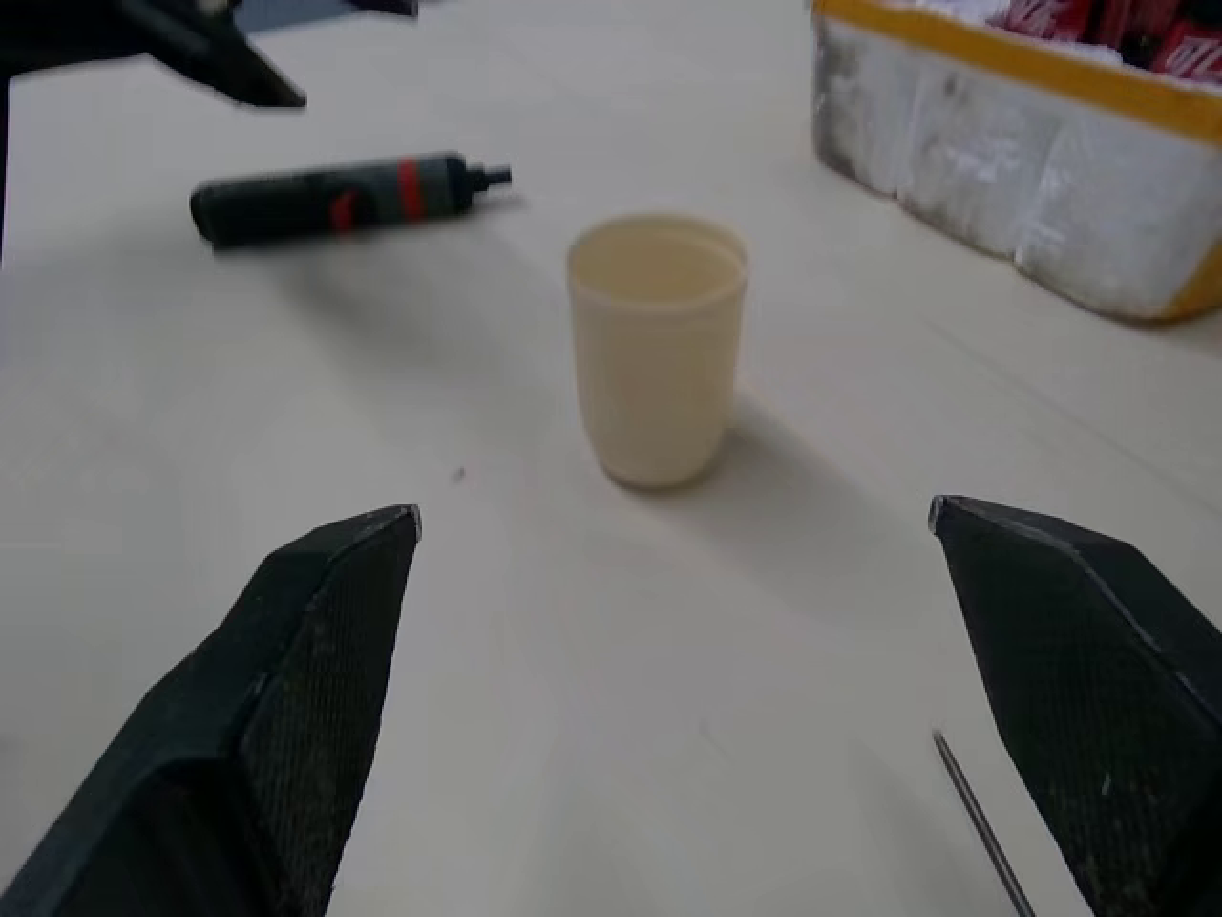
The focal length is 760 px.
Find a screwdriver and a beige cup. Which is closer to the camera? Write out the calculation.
Screwdriver: at (346, 199), depth: about 41.0 cm
Beige cup: at (655, 277), depth: about 25.8 cm
Comparison: 25.8 < 41.0
Answer: beige cup
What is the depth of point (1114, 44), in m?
0.334
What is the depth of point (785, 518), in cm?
26.9
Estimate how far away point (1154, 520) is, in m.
0.267
